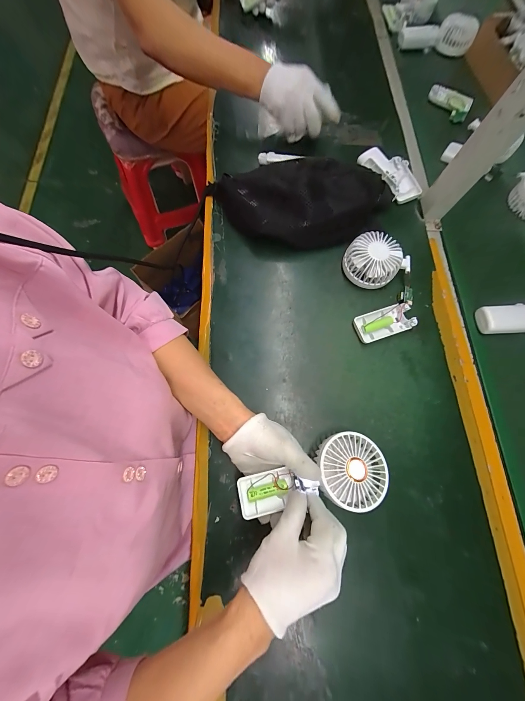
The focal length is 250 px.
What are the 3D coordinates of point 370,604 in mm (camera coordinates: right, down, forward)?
(134, 314, 310)

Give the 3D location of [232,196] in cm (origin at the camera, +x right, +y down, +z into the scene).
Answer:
(-5.1, -26.0, 42.2)

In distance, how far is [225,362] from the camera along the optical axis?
0.385 m

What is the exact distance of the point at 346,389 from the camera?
38.0 centimetres

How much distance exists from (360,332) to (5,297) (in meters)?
0.402

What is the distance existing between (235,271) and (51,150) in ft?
5.594

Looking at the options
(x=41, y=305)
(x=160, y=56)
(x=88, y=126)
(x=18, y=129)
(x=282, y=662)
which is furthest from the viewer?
(x=18, y=129)

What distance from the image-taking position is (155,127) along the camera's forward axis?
70.8 cm

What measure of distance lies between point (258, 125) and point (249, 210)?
10.28 inches

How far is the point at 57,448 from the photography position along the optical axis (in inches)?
7.18

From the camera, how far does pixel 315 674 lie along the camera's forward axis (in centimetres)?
28.9

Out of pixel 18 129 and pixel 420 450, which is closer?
pixel 420 450

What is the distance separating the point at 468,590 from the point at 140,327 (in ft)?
1.714

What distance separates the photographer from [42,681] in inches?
6.46

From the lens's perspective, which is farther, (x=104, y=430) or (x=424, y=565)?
(x=424, y=565)

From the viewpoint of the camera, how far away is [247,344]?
0.392m

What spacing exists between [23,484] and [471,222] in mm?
914

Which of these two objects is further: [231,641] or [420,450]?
[420,450]

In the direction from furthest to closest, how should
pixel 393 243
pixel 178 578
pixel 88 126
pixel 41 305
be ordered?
pixel 88 126, pixel 178 578, pixel 393 243, pixel 41 305

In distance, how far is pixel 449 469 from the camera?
0.350 meters

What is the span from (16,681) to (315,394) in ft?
1.151

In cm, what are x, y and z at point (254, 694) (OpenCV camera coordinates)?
(-0.8, 38.5, 28.0)

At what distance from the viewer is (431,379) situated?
15.15 inches
